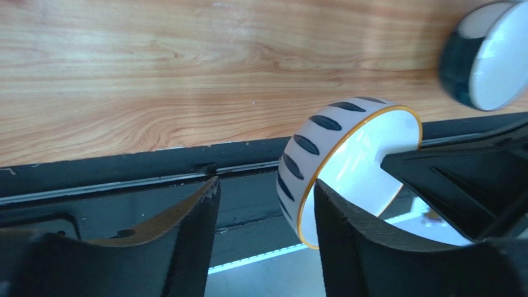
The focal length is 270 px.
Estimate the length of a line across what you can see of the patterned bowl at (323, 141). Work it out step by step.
Physical size: about 11.0 cm
Opposite edges: (279, 200), (420, 123)
Size in the image = sqrt((420 - 279)^2 + (200 - 123)^2) = 161 px
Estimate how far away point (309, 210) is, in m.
0.17
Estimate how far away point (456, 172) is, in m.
0.18
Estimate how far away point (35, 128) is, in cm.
19.5
